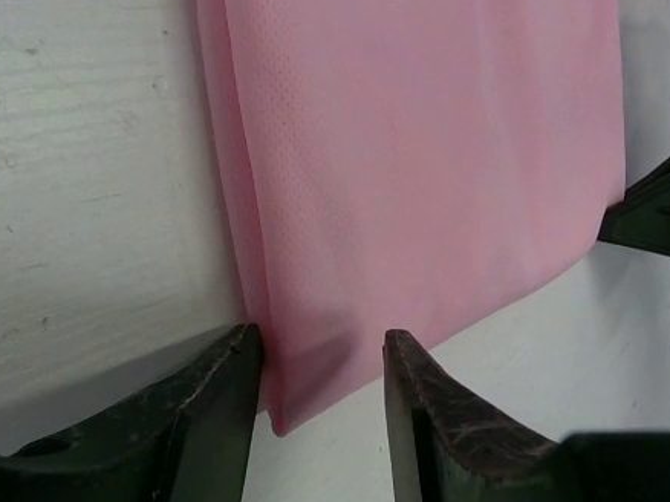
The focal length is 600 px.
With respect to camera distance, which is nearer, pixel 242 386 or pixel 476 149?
pixel 242 386

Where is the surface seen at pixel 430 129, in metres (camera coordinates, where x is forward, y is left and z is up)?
(0.190, -0.030, 0.038)

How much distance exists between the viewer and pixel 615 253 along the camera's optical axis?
373 millimetres

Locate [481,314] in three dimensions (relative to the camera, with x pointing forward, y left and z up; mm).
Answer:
(220, -54, -23)

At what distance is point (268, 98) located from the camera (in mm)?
141

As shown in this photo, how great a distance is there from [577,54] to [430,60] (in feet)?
0.402

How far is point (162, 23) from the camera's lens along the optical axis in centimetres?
13.6

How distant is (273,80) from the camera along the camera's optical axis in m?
0.141

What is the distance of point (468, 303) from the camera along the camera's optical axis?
0.209 m

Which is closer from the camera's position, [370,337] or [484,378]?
[370,337]

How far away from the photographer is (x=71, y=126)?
12.1 centimetres

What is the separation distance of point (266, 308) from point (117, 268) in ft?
0.122

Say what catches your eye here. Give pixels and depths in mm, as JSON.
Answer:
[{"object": "pink t-shirt", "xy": [320, 361], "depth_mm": 156}]

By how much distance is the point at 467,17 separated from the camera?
208mm

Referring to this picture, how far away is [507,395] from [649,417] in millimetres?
247

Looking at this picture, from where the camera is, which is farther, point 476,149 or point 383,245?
point 476,149

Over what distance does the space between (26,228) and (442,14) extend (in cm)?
14.4

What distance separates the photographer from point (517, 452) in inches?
2.84
